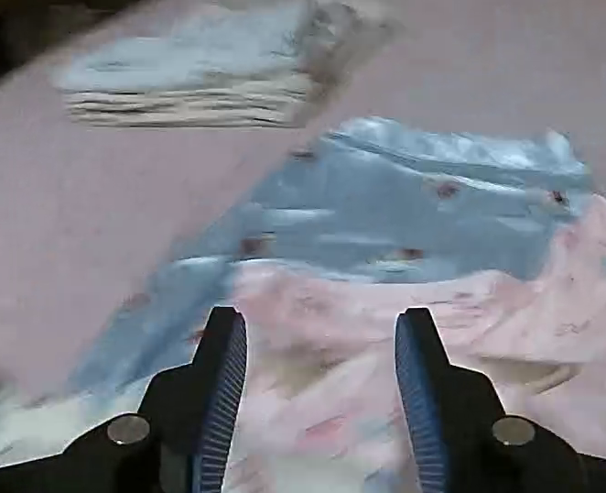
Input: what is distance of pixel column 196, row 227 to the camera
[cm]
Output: 41.9 cm
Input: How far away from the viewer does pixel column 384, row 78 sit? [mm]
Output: 553 mm
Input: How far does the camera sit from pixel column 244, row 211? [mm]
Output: 389 mm
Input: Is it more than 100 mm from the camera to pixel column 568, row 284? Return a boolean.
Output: true
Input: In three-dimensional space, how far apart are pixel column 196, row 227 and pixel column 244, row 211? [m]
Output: 0.051 m
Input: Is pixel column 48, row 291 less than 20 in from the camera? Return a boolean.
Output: true
